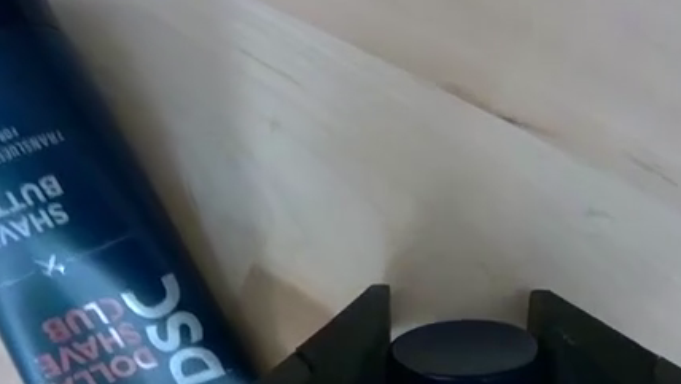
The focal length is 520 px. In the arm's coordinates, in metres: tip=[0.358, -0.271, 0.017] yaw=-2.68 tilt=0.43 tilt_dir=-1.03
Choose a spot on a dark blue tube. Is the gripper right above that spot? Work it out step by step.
Dark blue tube: at (108, 317)
Spot straight below the gripper: (461, 322)
Offset right in the image ≈ -0.066 m
Offset up in the image ≈ 0.002 m
Image right, in the arm's axes = (cos(yaw), sin(yaw)) = (cos(-2.68), sin(-2.68)) = (-0.895, -0.445)
Image up, in the arm's axes = (-sin(yaw), cos(yaw)) = (0.445, -0.895)
Move = offset right × image right + offset up × image up = -0.066 × (-0.895, -0.445) + 0.002 × (0.445, -0.895) = (0.060, 0.028) m
Goal = tip + move = (0.358, -0.271) + (0.060, 0.028) = (0.418, -0.243) m
Distance to move = √(0.060² + 0.028²) = 0.066 m
Lined up (within 0.02 m)? 0.066 ≥ 0.02, so no
